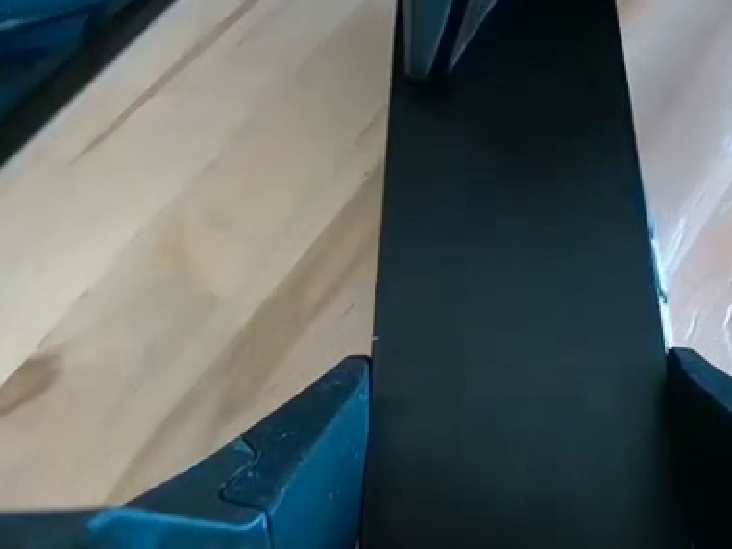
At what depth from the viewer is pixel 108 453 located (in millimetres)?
177

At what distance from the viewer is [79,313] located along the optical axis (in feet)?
0.634

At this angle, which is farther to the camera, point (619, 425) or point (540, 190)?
point (540, 190)

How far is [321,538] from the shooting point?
0.243 ft

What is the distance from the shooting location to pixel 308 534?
70 mm

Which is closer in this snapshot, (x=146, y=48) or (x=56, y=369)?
(x=56, y=369)

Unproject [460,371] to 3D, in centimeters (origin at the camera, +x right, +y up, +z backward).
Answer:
(1.5, -1.5, -9.8)

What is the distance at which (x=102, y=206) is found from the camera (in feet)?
0.671

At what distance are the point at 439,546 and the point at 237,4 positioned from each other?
0.197 metres

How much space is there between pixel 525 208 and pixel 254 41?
0.140m

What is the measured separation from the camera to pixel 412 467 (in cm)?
9.1

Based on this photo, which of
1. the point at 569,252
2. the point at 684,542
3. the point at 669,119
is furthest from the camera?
the point at 669,119

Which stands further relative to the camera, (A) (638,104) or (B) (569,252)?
(A) (638,104)

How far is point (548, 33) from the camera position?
0.135 metres

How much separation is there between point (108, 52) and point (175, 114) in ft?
0.119

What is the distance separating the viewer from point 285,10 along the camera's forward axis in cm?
22.0

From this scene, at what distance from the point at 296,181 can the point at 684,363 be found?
132 mm

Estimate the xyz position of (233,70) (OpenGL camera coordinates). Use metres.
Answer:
(-0.043, 0.067, -0.214)

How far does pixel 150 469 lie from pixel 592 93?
145 mm

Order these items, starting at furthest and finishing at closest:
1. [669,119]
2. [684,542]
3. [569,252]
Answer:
1. [669,119]
2. [569,252]
3. [684,542]

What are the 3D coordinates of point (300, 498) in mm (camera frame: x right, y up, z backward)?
(-7, -23, -67)

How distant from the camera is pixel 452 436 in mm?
93

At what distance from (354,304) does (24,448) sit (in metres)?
0.096
